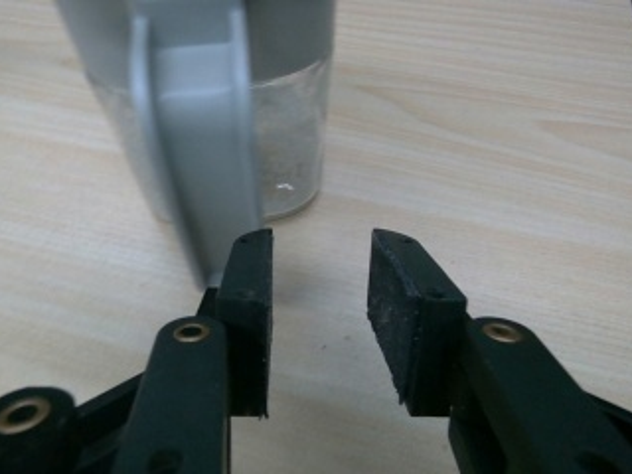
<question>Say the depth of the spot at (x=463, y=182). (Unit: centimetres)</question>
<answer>Around 18.7 cm.</answer>
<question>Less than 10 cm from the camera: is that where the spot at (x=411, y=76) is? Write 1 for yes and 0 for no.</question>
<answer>0</answer>
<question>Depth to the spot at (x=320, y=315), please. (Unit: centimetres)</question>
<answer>Somewhere near 15.1 cm.</answer>
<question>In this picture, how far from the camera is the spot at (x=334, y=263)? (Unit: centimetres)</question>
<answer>The spot at (x=334, y=263) sits about 16.3 cm away.</answer>
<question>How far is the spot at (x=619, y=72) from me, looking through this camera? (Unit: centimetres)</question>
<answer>That's 23.1 cm.</answer>
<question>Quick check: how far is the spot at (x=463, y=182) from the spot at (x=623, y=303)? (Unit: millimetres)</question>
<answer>I get 72 mm.</answer>
